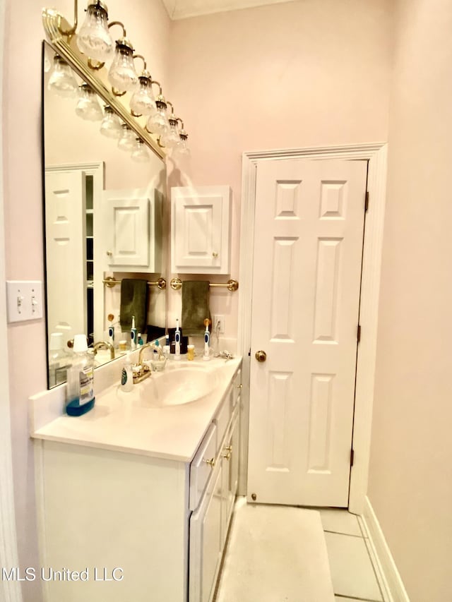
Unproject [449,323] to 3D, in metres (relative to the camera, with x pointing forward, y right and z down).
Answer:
(0.90, 0.74, 0.08)

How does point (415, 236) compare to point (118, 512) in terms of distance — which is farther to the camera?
point (415, 236)

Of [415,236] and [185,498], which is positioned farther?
[415,236]

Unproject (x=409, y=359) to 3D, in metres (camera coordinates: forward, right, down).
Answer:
(1.15, 0.79, 0.25)

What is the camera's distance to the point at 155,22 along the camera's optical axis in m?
1.51

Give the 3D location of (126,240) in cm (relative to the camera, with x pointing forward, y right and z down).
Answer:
(140, -52, -32)

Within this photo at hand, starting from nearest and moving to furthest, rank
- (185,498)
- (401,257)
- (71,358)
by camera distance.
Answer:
(185,498) < (71,358) < (401,257)

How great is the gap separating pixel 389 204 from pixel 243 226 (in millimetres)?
793

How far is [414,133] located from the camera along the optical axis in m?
1.18

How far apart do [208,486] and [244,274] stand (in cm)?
110

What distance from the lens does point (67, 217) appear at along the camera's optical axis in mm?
990

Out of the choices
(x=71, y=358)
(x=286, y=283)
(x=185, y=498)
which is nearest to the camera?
(x=185, y=498)

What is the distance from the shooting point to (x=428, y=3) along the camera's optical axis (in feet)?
3.66

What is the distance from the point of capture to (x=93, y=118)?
1.09 m

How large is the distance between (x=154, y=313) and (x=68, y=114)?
3.43ft

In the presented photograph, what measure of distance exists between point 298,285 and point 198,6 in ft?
5.80

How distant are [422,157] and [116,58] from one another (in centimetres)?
128

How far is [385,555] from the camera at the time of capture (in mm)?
1271

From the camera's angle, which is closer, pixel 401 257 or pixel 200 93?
pixel 401 257

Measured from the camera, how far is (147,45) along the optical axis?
1.45m

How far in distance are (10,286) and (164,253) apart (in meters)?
1.06

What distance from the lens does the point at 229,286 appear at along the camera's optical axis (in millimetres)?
1683

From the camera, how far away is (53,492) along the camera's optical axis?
846 millimetres
